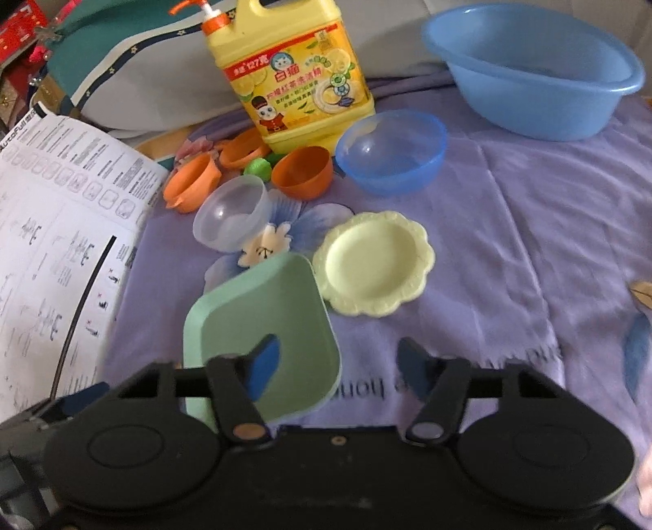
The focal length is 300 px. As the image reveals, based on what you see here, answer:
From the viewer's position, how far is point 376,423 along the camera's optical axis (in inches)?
6.82

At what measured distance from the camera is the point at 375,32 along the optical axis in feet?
1.080

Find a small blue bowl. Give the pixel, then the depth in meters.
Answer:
(391,151), 0.305 meters

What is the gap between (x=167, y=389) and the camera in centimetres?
6.7

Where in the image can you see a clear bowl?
[232,216]

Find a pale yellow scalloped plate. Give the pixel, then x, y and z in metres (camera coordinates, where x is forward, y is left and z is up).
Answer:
(375, 265), at (0.239, -0.030, 0.003)

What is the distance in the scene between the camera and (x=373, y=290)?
22.6 cm

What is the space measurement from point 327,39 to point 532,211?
255 mm

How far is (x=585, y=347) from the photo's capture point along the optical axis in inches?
5.66

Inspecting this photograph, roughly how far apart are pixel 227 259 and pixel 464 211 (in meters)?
0.239

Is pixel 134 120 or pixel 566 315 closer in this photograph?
pixel 566 315

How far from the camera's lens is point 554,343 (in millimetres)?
156

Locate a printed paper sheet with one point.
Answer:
[53,245]

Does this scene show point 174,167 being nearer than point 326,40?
No

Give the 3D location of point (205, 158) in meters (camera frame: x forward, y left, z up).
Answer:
(0.407, 0.201, 0.168)

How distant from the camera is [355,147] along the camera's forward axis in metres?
0.276

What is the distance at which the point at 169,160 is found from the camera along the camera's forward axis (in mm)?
538

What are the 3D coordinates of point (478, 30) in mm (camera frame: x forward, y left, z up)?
(288, -196, 331)

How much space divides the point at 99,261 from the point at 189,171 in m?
0.214

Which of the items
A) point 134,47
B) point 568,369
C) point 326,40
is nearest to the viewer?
point 568,369

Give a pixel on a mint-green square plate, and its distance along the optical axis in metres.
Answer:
[252, 318], 0.253 metres

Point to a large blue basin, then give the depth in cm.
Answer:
(529, 73), 16.6 cm

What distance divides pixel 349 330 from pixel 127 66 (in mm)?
574
